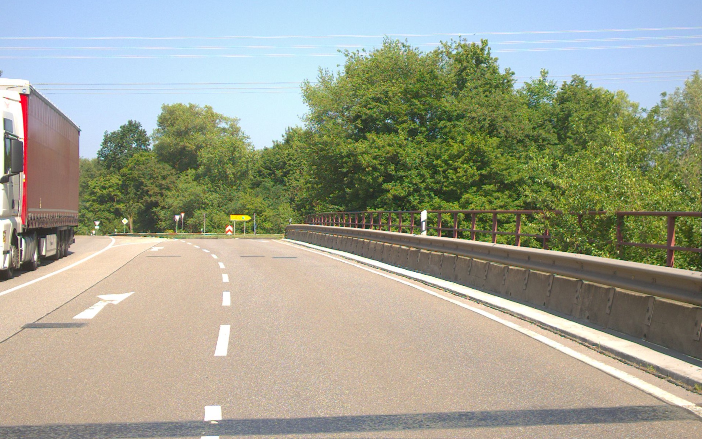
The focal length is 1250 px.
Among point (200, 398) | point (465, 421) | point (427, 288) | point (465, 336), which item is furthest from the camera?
point (427, 288)

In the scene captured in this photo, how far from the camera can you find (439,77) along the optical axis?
63120 millimetres

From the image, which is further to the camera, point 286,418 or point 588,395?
point 588,395

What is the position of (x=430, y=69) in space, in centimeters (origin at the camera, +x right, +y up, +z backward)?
(417, 734, -6351)

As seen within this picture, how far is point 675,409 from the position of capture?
9.12 meters

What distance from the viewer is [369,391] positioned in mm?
9816

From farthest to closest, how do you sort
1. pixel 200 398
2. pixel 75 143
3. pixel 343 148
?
pixel 343 148
pixel 75 143
pixel 200 398

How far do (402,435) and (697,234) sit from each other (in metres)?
7.20

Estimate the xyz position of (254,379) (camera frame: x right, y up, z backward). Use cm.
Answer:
(-79, -137, -1055)

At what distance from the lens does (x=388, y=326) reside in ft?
49.1

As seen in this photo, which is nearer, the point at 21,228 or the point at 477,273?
the point at 477,273

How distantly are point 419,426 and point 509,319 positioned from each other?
7641 mm

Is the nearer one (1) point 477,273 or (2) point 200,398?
(2) point 200,398

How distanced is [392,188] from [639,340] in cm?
4968

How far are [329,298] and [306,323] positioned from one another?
13.7 ft

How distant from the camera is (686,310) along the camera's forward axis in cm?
1166

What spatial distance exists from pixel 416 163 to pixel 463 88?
449 cm

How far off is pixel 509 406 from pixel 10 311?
9.55m

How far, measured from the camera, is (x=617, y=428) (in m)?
8.40

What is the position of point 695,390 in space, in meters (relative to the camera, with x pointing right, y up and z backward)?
(2.76, -1.39, -9.99)

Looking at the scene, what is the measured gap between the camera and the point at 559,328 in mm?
14546

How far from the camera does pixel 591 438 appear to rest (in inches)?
318

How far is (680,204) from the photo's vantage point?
16497 mm
